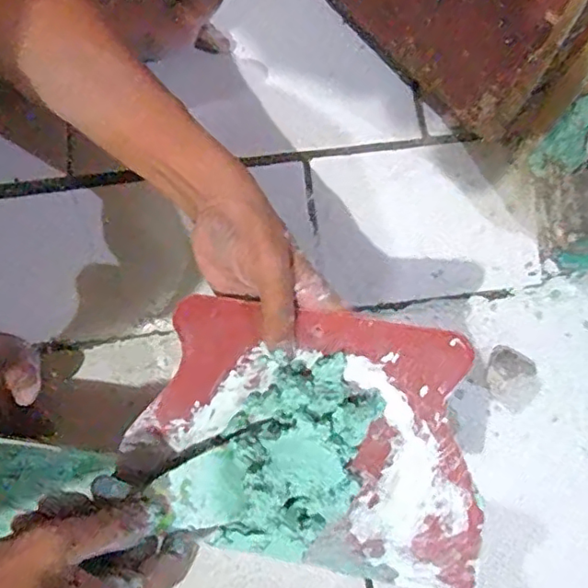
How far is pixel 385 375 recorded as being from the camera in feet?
1.10

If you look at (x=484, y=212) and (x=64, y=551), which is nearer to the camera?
(x=64, y=551)

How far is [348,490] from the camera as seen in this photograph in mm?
321

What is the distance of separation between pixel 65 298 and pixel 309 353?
0.26 m

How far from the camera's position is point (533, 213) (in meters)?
0.49

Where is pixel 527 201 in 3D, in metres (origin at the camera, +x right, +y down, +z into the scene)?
(0.198, -0.079, 0.489)

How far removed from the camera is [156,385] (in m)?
0.49

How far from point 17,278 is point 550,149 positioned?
0.46m

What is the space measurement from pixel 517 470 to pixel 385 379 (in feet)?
0.67

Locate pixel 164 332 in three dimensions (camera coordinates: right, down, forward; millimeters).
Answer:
(-111, 33, 497)

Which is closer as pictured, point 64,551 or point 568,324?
point 64,551

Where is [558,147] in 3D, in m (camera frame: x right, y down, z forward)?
(0.214, -0.118, 0.465)

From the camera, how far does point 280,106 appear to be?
499 mm

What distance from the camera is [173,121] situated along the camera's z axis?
1.143 feet

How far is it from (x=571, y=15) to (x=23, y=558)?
39.8 centimetres

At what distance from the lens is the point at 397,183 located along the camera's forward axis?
483mm

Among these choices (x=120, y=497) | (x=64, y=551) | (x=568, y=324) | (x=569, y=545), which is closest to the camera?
(x=64, y=551)

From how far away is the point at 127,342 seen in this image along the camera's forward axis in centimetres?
49.8

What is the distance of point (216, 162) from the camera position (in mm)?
355

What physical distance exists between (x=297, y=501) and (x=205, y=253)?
0.16 m

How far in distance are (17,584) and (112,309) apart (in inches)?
10.78

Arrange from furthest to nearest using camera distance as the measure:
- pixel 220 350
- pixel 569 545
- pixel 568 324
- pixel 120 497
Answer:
1. pixel 568 324
2. pixel 569 545
3. pixel 220 350
4. pixel 120 497
